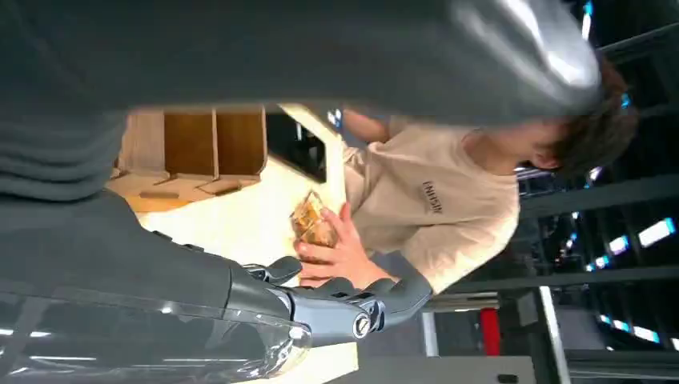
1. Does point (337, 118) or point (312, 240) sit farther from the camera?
point (337, 118)
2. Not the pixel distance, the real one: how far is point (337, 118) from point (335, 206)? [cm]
17.1
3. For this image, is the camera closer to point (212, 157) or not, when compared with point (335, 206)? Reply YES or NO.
YES
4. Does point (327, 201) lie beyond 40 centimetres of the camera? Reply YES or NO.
YES
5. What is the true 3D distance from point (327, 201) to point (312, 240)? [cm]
10.5
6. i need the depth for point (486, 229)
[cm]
71.6
